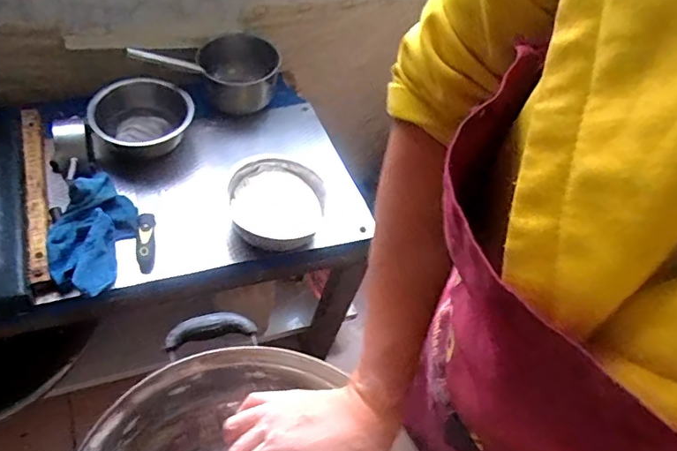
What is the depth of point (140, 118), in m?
0.91
